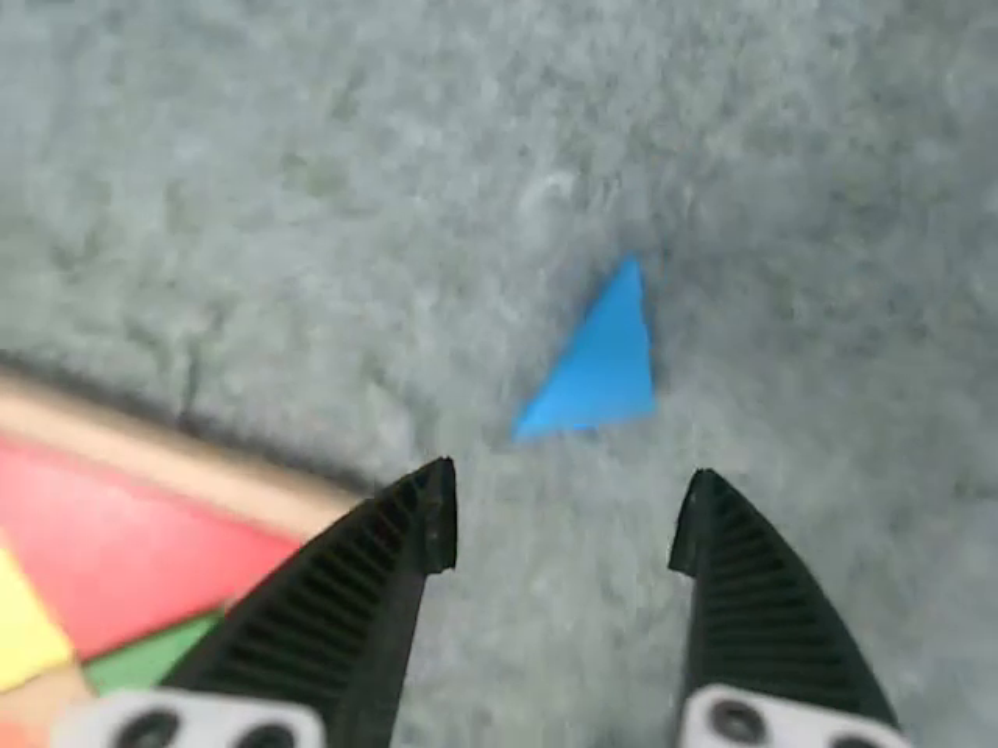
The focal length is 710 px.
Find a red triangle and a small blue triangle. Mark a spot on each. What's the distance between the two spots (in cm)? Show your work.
Red triangle: pixel (139, 547), depth ≈ 17.3 cm
Small blue triangle: pixel (598, 360), depth ≈ 15.8 cm
Difference in the image plane ≈ 11.8 cm
Depth difference = 17.3 - 15.8 = 1.5 cm
Total distance = sqrt(difference in the image plane^2 + depth difference^2) = sqrt(11.8^2 + 1.5^2) = 11.9 cm
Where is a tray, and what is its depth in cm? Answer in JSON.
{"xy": [187, 454], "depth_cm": 16.4}
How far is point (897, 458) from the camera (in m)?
0.18
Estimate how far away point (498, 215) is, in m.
0.16
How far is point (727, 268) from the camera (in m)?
0.16
